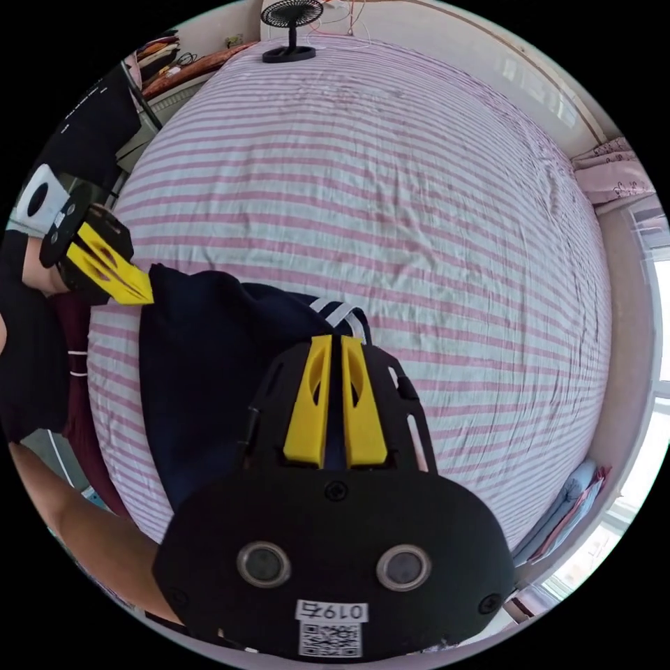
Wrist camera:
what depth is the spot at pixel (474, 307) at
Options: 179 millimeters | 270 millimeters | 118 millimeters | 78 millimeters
270 millimeters
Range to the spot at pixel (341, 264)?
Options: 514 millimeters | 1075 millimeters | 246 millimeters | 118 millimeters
246 millimeters
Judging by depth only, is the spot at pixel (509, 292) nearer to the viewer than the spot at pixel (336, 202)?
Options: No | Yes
No
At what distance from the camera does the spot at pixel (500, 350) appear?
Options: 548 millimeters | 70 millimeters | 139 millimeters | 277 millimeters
277 millimeters
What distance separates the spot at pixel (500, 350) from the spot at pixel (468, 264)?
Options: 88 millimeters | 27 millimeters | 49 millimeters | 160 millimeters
160 millimeters
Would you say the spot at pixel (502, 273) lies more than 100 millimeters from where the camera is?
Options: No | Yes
Yes
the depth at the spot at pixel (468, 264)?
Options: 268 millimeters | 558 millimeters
268 millimeters
